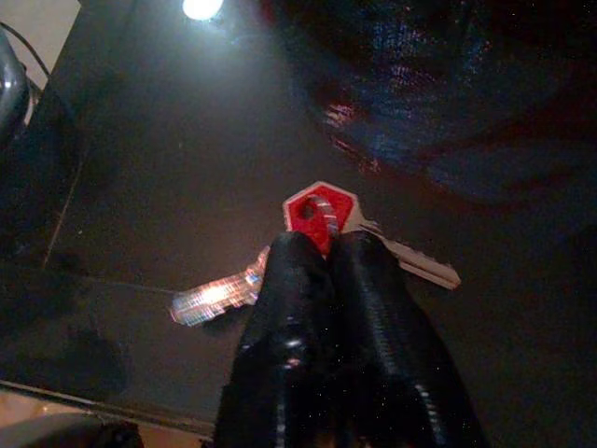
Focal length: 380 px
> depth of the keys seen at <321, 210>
approx. 10 cm
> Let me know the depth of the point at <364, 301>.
approx. 7 cm
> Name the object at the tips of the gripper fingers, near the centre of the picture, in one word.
Key
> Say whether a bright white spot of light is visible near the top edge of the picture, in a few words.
Yes, it is visible
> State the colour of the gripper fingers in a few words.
Black
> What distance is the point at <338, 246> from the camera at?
approx. 9 cm
